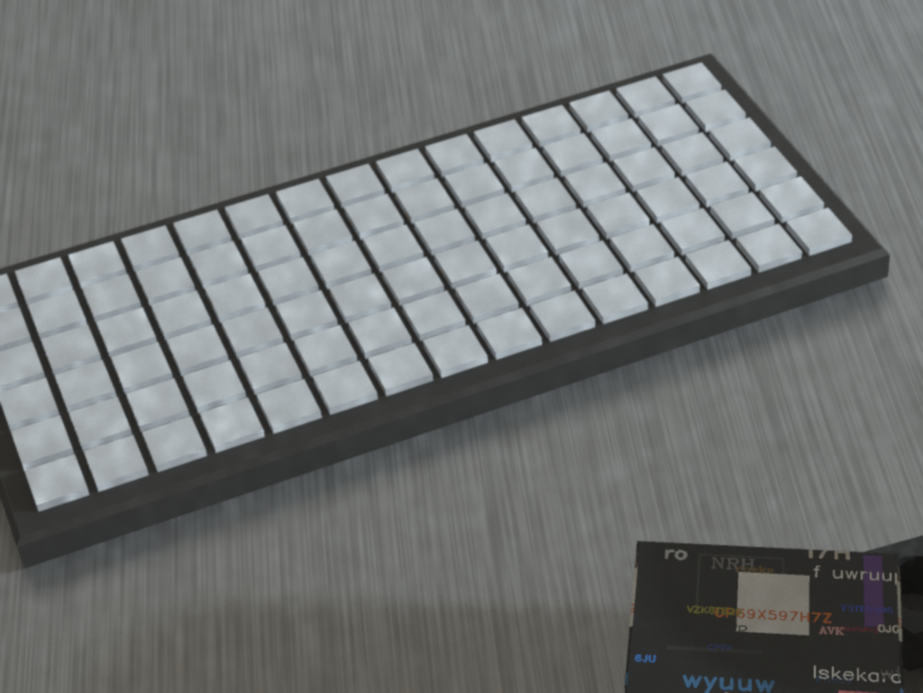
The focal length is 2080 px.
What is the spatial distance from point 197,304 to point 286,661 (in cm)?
14.4

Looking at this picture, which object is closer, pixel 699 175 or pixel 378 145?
pixel 699 175

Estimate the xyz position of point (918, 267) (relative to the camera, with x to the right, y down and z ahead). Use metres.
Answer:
(0.156, -0.027, 0.709)

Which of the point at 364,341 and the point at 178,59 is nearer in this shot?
the point at 364,341

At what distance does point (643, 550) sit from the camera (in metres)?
0.54

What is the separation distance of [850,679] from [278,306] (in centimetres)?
26.0

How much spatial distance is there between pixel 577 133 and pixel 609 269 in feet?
0.26

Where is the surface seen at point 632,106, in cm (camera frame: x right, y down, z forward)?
(6.2, -8.8, 75.8)

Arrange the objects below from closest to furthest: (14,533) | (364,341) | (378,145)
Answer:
(14,533), (364,341), (378,145)

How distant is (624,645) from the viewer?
59.9 centimetres

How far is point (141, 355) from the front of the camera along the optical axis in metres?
0.68

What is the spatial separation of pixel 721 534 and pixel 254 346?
6.49 inches

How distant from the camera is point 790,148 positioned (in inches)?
29.07

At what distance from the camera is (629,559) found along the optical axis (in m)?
0.62

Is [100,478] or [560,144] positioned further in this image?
[560,144]

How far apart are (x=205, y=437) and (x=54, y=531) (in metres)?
0.06

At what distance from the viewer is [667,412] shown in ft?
2.19

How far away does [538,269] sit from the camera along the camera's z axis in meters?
0.70

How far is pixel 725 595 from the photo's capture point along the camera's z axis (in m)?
0.53

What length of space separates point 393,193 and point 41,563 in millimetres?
187

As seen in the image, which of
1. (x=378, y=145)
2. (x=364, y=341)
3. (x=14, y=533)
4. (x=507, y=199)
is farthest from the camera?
(x=378, y=145)

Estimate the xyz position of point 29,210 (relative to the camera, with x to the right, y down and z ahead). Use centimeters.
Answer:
(-15.9, -5.0, 76.5)

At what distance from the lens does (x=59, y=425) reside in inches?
25.87
